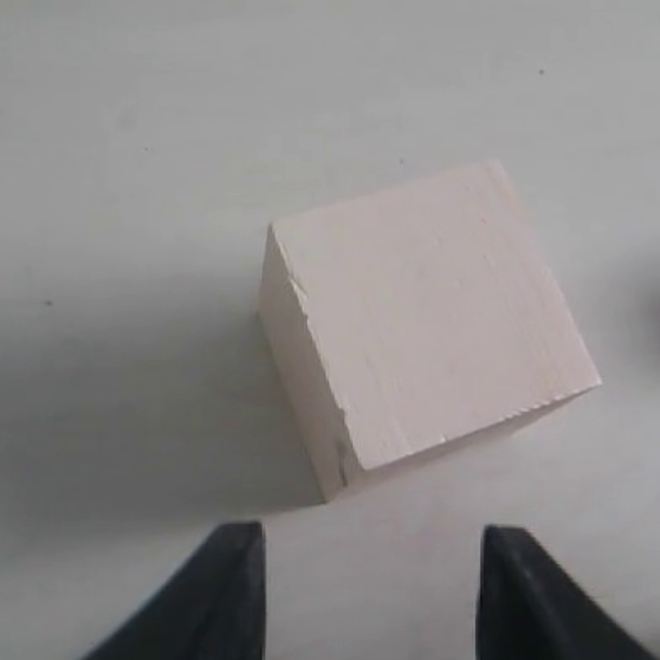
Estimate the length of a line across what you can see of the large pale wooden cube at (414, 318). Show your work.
Physical size ~ 8.1 cm
Opposite edges: (366, 196), (464, 442)
Apparent size = sqrt((464 - 366)**2 + (442 - 196)**2) = 265 px
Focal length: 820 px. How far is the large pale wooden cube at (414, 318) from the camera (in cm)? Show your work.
Distance = focal length * physical size / apparent size = 820 * 8.1 / 265 = 25.1 cm
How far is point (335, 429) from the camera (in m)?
0.245
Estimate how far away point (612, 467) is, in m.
0.327
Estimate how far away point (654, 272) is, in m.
0.356
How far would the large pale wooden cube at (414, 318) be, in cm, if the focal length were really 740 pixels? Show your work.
Distance = focal length * physical size / apparent size = 740 * 8.1 / 265 = 22.6 cm
